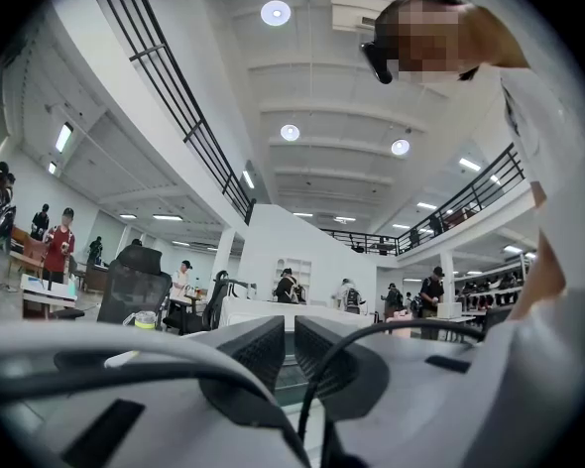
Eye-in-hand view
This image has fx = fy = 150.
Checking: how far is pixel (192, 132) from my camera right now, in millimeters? 2078 millimeters
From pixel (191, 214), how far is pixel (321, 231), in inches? 153.1 inches
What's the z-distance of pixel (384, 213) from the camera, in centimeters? 729.1 centimeters
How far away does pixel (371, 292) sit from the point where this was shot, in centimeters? 384.3 centimeters
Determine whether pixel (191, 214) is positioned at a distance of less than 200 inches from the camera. yes
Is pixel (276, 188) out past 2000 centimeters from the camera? no
